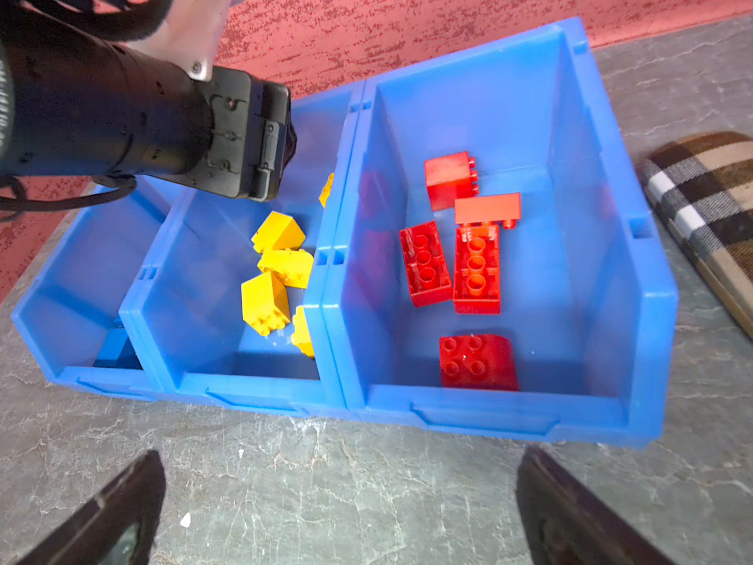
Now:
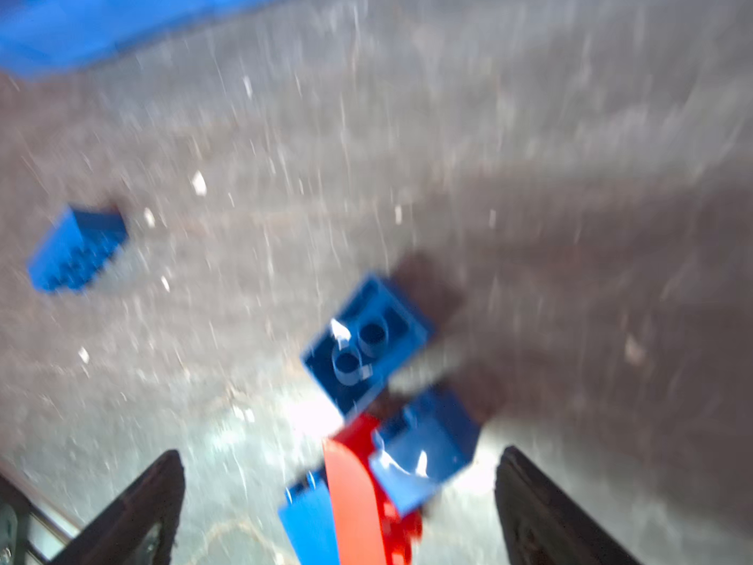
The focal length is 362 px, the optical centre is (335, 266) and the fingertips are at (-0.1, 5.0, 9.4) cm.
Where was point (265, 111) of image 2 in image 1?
[249, 474]
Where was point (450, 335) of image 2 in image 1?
out of view
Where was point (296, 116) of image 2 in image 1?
[269, 487]
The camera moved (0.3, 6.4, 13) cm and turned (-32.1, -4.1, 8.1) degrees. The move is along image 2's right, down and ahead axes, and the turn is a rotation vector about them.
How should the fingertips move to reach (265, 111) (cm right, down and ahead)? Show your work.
Same point in image 1: (249, 474)
Lens distortion: small, but non-square pixels can throw off triangulation
Estimated depth ≈ 19.5 cm
Right of the camera ≈ -3.8 cm
Down from the camera ≈ -7.8 cm
From the fingertips = (right, down, depth) − fingertips = (-3.8, -7.8, 19.5) − (-0.1, 5.0, 9.4) = (-3.7, -12.8, 10.1) cm
Between the fingers? no
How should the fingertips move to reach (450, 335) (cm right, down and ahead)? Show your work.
Same point in image 1: out of view, so can't triangulate
Estimated depth ≈ 14.8 cm
Right of the camera ≈ 4.7 cm
Down from the camera ≈ 2.6 cm
From the fingertips = (right, down, depth) − fingertips = (4.7, 2.6, 14.8) − (-0.1, 5.0, 9.4) = (4.8, -2.4, 5.4) cm
Between the fingers? no
